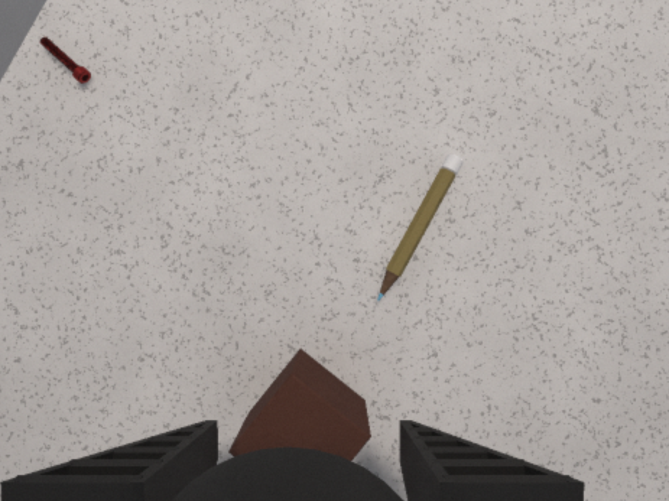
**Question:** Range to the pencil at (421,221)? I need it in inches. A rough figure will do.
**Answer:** Around 10in

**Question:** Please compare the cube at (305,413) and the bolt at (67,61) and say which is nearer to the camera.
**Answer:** The cube

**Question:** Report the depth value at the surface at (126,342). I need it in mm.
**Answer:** Around 272mm

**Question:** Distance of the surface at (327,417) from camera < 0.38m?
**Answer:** Yes

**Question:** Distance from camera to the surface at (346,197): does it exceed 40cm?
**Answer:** No

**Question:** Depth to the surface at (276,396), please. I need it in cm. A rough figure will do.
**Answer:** Around 22cm

